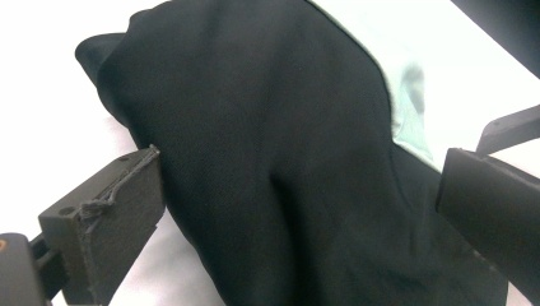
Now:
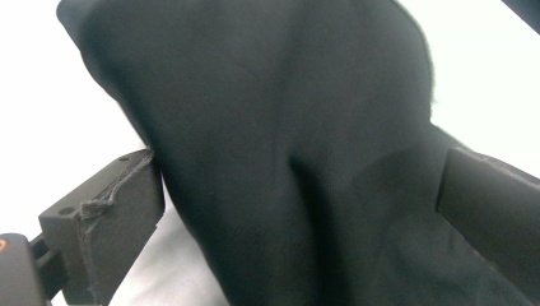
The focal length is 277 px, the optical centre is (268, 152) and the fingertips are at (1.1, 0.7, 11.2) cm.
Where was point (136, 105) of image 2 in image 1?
[143, 133]
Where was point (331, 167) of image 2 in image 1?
[304, 182]
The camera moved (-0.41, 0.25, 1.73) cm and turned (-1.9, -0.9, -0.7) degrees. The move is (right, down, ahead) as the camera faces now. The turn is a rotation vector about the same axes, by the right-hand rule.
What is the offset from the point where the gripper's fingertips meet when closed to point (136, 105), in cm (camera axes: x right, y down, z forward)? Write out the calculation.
Same point in image 1: (143, 133)
Lens distortion: small, but the parallax is too slight for a reliable depth
Depth ~ 10.5 cm
Right of the camera = (x - centre x) * depth / focal length = (136 - 268) * 10.5 / 277 = -5.0 cm
Down from the camera = (y - centre y) * depth / focal length = (105 - 152) * 10.5 / 277 = -1.8 cm
From the fingertips = (right, down, depth) - fingertips = (-5.0, -1.8, 10.5) - (1.1, 0.7, 11.2) = (-6.1, -2.5, -0.7) cm
Between the fingers? no
